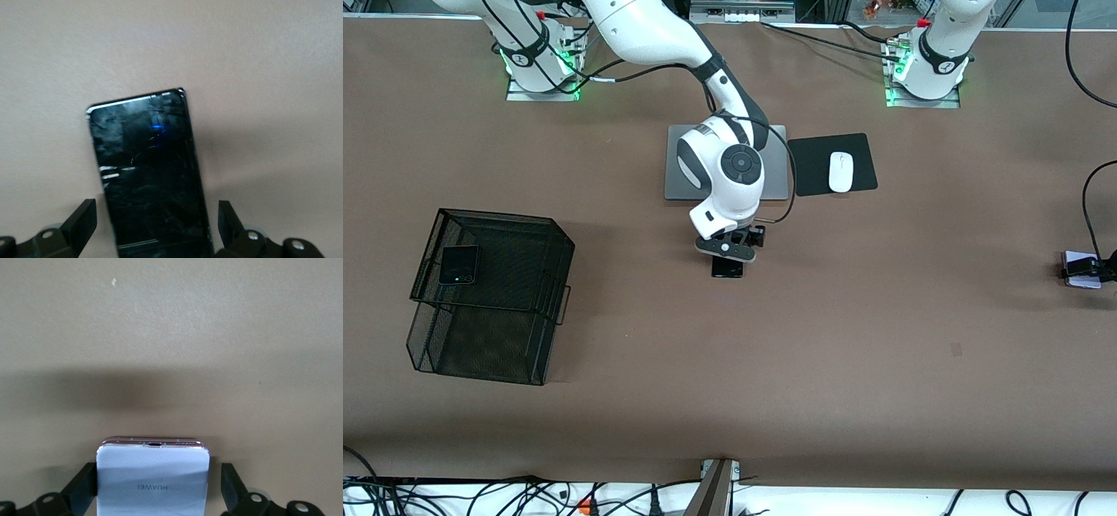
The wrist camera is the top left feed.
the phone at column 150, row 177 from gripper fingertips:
2.8cm
